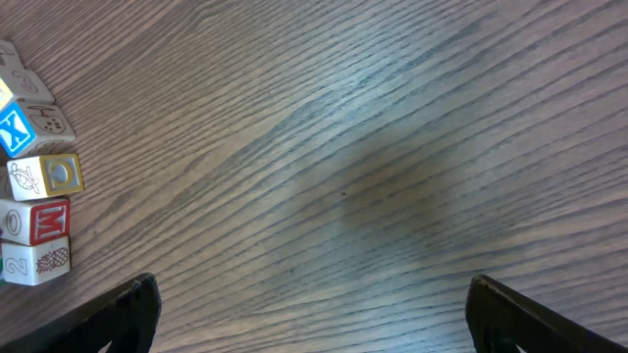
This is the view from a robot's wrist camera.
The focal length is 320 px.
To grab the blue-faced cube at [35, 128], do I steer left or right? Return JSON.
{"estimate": "left"}

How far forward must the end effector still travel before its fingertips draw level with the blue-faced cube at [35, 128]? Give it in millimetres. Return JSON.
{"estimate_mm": 141}

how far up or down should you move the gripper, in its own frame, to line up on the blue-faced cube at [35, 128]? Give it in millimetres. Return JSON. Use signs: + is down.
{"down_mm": -9}

